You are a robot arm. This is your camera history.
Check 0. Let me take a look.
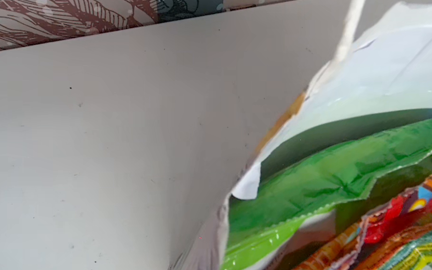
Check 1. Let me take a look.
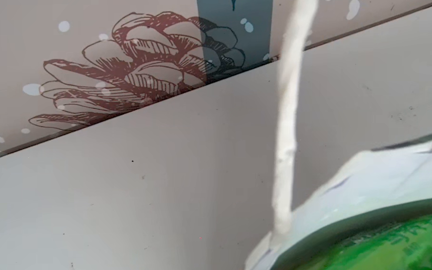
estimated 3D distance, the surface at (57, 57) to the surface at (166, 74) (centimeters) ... 12
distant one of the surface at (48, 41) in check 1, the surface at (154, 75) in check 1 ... surface at (154, 75) in check 1
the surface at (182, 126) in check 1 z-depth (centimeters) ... 39
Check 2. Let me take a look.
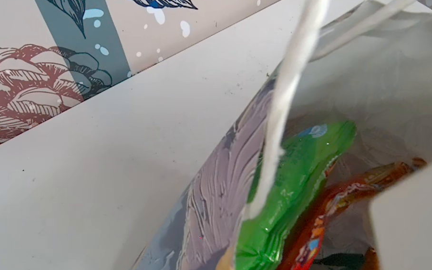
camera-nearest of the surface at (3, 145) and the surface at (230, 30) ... surface at (3, 145)
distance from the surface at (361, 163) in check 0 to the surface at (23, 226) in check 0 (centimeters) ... 31
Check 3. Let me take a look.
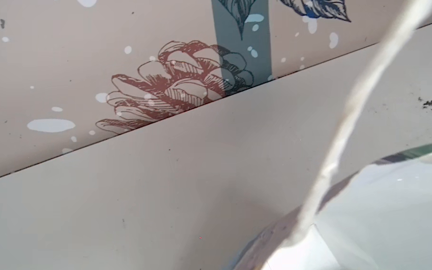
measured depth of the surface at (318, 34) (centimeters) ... 55
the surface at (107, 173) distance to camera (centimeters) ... 48
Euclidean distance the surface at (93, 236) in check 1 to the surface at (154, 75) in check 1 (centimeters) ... 19
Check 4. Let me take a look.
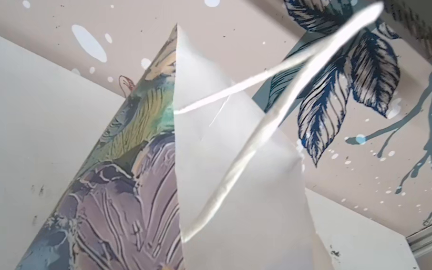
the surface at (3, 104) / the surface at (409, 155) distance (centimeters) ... 76
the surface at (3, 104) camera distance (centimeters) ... 40
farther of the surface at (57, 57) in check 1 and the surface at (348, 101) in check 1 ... surface at (348, 101) in check 1
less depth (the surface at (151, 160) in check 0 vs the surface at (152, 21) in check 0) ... surface at (151, 160) in check 0
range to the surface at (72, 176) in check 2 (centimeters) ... 43
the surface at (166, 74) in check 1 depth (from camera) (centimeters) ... 40
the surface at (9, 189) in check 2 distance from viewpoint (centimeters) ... 41
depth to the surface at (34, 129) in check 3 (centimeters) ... 49
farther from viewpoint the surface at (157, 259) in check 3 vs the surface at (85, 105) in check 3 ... surface at (85, 105) in check 3
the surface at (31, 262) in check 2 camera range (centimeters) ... 36
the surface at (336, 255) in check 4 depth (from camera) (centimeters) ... 63
